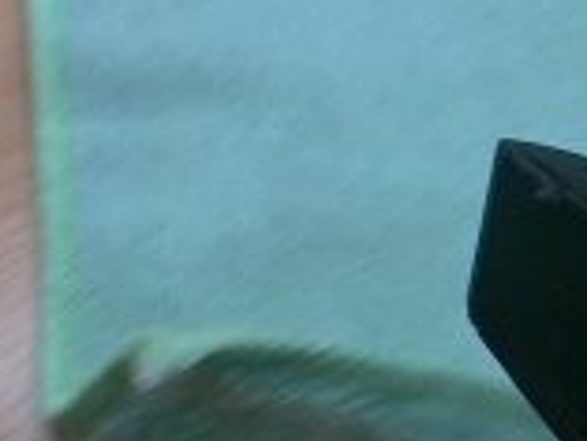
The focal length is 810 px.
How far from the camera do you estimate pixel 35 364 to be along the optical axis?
0.147 meters

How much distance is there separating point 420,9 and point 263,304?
8.5 cm

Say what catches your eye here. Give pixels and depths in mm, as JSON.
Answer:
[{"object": "cloth", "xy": [472, 28], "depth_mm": 201}]

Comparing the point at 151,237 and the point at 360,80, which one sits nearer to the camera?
the point at 151,237

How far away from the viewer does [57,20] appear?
182mm

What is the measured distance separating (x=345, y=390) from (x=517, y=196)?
71mm

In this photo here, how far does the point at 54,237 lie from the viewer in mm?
159

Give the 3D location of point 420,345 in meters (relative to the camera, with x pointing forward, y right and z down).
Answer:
(0.164, 0.023, 0.024)

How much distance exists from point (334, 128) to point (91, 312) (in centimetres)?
6.7

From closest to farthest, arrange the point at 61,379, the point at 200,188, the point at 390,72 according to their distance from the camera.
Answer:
the point at 61,379 → the point at 200,188 → the point at 390,72

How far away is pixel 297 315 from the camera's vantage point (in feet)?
0.531

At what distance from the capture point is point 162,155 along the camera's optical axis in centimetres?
17.2

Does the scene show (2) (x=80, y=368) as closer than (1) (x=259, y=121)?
Yes

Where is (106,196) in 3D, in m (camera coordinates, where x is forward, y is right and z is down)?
(0.165, -0.039, -0.005)

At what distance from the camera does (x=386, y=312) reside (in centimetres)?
16.6

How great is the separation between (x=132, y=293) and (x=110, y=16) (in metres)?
0.069

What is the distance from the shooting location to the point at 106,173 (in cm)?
16.7

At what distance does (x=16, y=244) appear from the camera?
0.157 m
